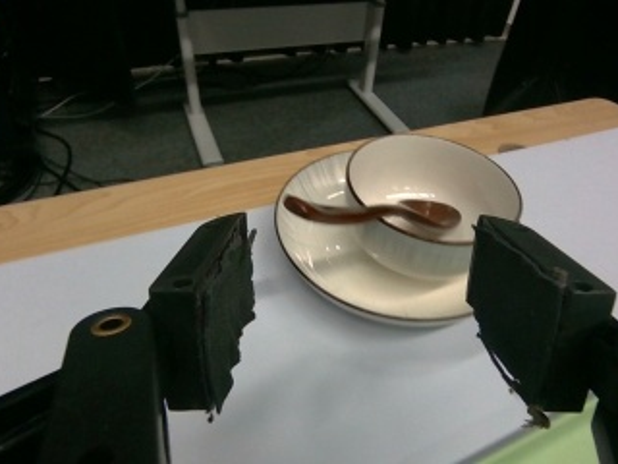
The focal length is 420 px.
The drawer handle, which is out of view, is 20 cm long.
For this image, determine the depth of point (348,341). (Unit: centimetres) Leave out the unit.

26.5

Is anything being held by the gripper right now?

No, nothing.

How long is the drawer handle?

20 cm.

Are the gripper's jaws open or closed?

Open.

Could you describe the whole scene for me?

A cream bowl with a dark rim sits on a matching plate, with a glossy brown spoon resting across the bowl. They are on a white surface covering a light wooden table, with two dark gripper jaws in the foreground. Behind the table are a dark floor, some cables and a pale metal stand.

